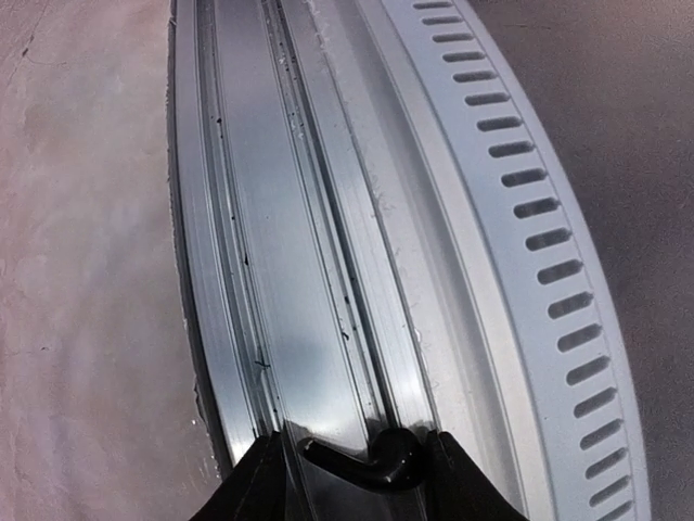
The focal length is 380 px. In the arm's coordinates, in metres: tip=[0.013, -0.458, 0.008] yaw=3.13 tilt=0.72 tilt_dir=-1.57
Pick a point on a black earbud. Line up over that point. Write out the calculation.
Black earbud: at (396, 466)
Where the gripper would land: (353, 449)
Error right in the image ≈ 0.011 m
Error up in the image ≈ -0.005 m
Image right, in the arm's axes = (cos(yaw), sin(yaw)) = (cos(3.13), sin(3.13)) = (-1.000, 0.012)
Image up, in the arm's axes = (-sin(yaw), cos(yaw)) = (-0.012, -1.000)
Move = error right × image right + error up × image up = 0.011 × (-1.000, 0.012) + (-0.005) × (-0.012, -1.000) = (-0.011, 0.005) m
New position = tip + move = (0.013, -0.458) + (-0.011, 0.005) = (0.002, -0.453) m
Distance to move = √((-0.011)² + 0.005²) = 0.012 m
Lined up before moving (within 0.02 m)? 0.012 < 0.02, so yes
